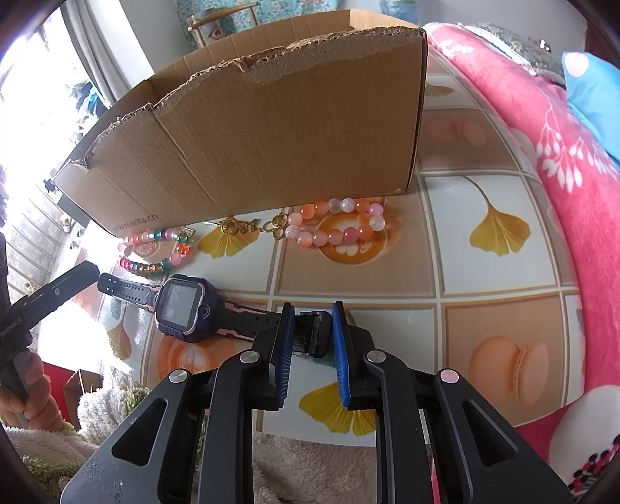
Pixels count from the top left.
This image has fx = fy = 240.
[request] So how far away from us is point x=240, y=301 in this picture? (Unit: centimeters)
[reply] 13.7 cm.
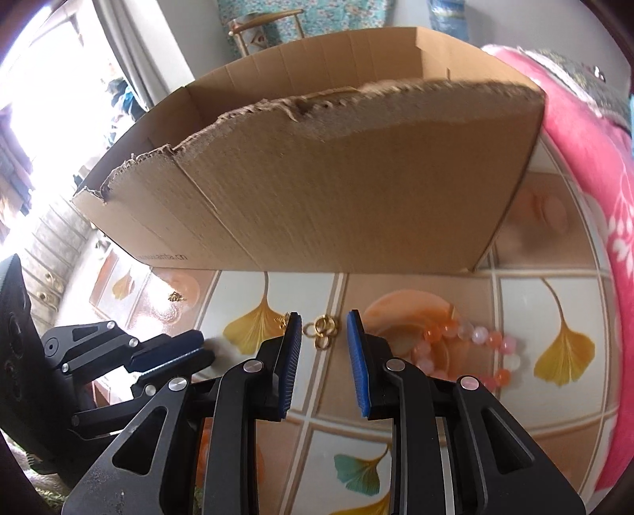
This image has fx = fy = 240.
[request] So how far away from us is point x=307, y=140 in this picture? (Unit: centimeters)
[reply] 7.8 cm.
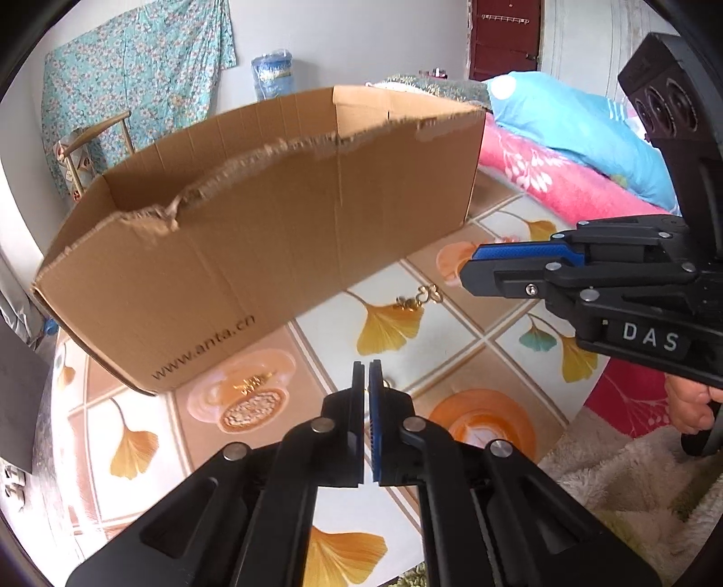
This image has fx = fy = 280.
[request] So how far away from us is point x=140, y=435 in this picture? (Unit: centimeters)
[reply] 12.1 cm.
